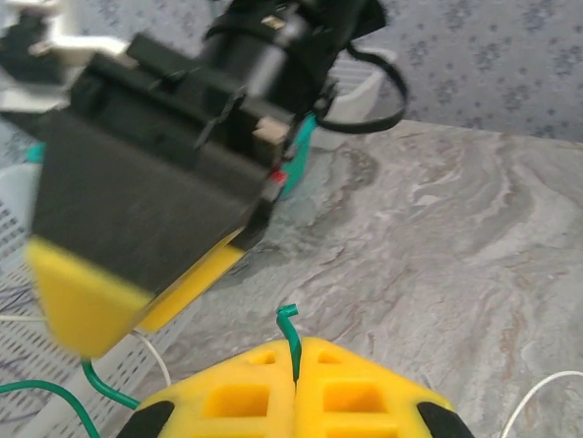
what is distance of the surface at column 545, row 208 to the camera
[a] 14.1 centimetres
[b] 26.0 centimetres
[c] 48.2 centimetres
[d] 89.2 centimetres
c
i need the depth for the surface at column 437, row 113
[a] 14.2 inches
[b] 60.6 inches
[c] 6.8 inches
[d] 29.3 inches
d
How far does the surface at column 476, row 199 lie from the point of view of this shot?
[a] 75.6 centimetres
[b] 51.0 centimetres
b
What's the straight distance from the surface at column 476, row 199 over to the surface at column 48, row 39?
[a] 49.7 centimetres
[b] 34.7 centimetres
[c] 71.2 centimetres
a
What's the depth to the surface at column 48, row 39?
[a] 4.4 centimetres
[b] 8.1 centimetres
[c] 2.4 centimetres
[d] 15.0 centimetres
d
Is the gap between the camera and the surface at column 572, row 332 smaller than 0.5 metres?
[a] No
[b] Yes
b
